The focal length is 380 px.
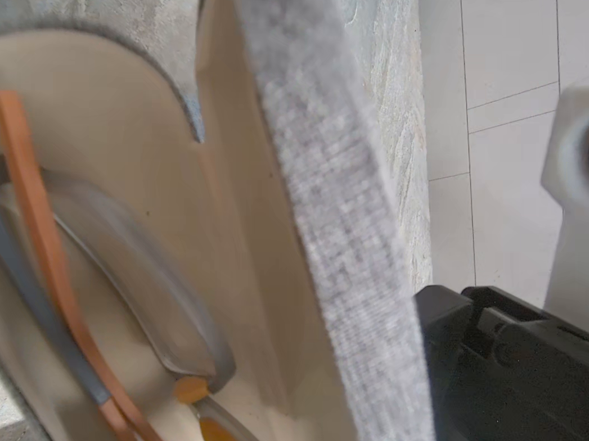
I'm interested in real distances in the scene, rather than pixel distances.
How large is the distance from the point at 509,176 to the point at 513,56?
0.170 meters

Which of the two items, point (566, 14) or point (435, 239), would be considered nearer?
point (566, 14)

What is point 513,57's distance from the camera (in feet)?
2.182

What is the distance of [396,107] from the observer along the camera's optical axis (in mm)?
588

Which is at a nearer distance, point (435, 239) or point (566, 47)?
point (566, 47)

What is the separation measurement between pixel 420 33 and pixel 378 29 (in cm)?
22.5

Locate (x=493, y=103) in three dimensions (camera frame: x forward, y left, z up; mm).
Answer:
(682, -315, 169)

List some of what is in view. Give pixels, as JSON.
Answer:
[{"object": "open glasses case", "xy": [104, 103]}]

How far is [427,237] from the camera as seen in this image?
640 millimetres

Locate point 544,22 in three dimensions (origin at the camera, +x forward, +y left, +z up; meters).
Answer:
(0.641, -0.358, 0.260)

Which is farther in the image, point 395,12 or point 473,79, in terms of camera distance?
point 473,79

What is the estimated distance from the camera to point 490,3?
0.682 metres

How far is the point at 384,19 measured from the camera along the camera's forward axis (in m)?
0.577

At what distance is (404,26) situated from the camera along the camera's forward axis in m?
0.636

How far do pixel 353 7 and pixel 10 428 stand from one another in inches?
20.64

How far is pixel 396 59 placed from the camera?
60.2cm

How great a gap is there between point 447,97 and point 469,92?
0.034 m

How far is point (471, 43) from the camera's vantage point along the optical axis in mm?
699
